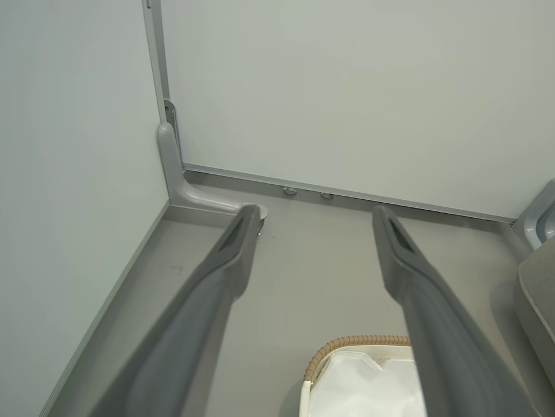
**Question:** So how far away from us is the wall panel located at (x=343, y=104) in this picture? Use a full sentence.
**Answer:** The distance between the lens and the wall panel located at (x=343, y=104) is 0.572 m.

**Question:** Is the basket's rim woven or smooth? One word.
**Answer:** Woven

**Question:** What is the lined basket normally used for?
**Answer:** Holding or storing small items

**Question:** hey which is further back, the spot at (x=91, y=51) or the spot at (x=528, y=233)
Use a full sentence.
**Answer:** Of the spot at (x=91, y=51) and the spot at (x=528, y=233), the more remote from the camera is the spot at (x=528, y=233).

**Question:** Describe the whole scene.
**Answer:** Two dark grey gripper fingers reach over a plain grey surface enclosed by white panels with grey supports. A basket with a white lining and a tan rim sits at the bottom, partly between the fingers. Part of a grey object is visible at the right edge.

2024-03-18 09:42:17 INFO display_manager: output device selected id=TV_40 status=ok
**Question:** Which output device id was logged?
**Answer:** TV_40

